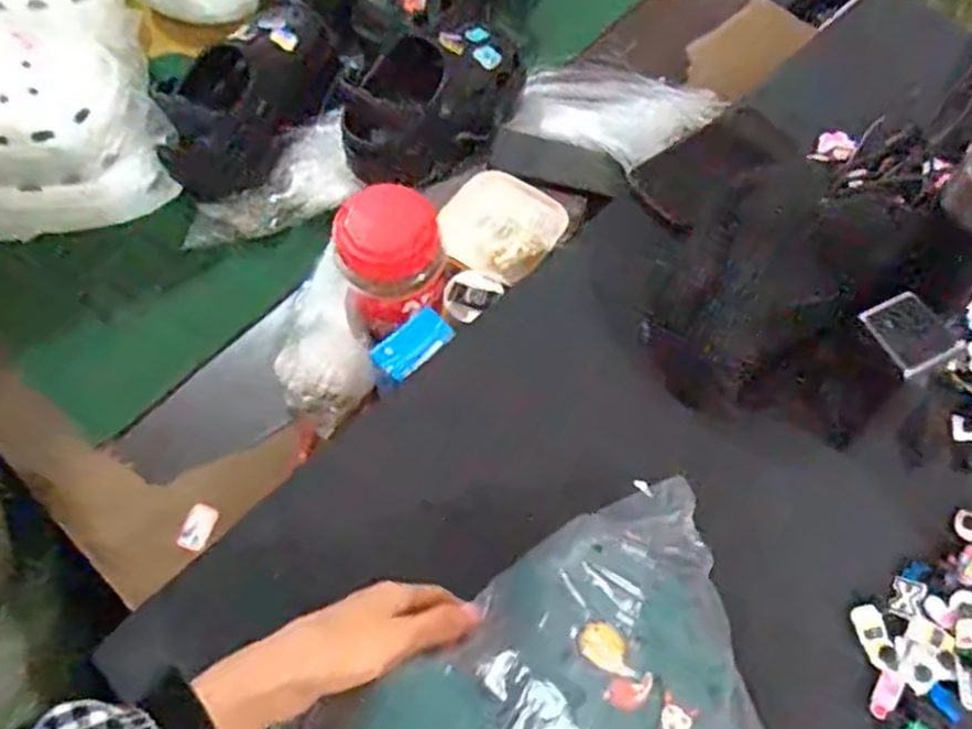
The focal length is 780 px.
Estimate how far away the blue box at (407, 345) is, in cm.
64.8
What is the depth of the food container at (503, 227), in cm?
76.1
